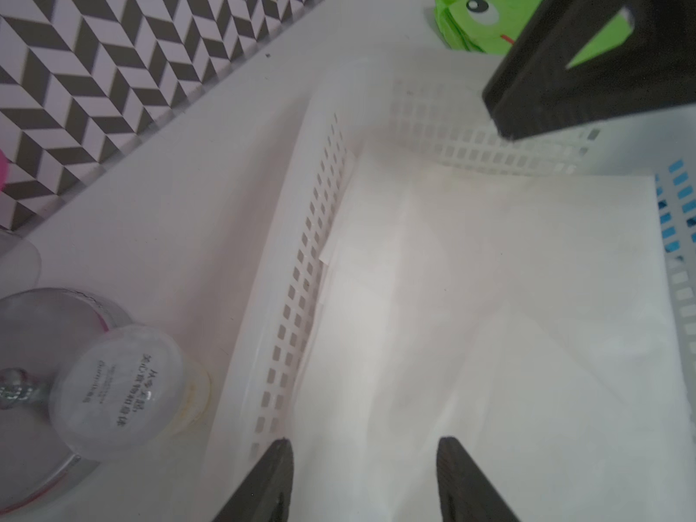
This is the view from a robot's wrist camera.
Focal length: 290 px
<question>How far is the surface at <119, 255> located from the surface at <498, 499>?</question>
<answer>31.6 cm.</answer>
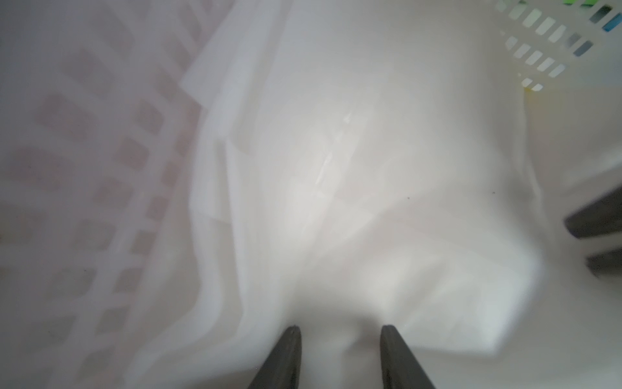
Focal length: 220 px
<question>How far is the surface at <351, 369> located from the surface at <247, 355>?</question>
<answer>4.9 cm.</answer>
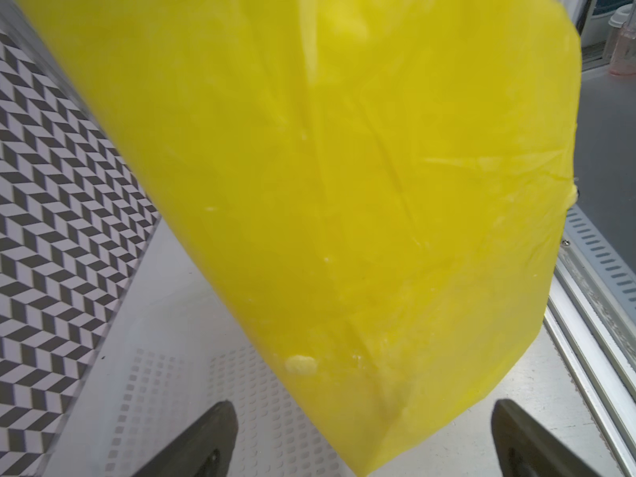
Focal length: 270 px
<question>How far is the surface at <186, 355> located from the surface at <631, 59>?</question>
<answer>92.7 cm.</answer>
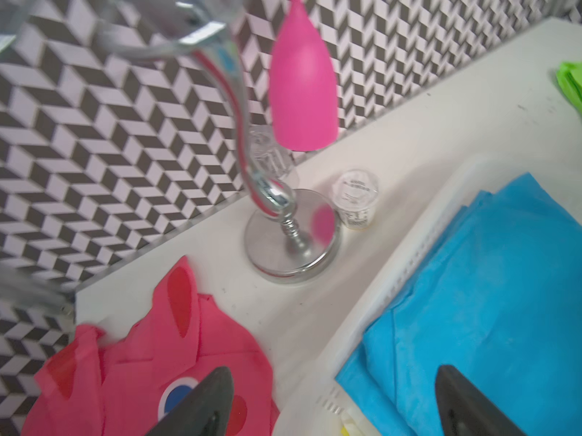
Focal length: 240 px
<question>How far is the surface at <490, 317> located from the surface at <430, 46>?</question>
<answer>48.8 cm.</answer>
